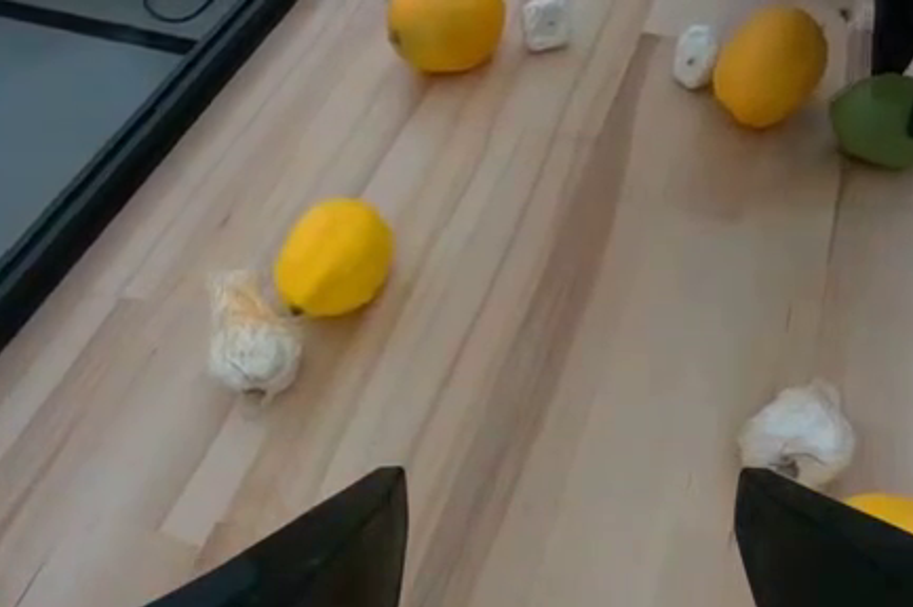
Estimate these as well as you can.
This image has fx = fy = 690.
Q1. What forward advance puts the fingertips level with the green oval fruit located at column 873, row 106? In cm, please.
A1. Roughly 29.0 cm.

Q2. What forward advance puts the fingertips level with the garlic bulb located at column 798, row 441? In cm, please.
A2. Roughly 14.4 cm.

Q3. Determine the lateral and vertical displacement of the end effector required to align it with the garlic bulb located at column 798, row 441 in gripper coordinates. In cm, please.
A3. 9.7 cm right / 5.5 cm down.

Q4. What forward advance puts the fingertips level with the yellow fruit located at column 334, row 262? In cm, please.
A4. Roughly 21.8 cm.

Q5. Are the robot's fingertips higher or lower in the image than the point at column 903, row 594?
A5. Higher.

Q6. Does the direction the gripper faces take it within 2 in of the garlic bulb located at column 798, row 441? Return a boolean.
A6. False

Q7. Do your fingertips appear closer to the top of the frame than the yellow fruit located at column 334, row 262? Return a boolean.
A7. False.

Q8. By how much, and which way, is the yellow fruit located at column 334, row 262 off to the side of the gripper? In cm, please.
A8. 9.6 cm left.

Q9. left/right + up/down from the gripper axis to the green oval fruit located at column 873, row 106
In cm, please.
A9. 17.5 cm right / 7.2 cm up.

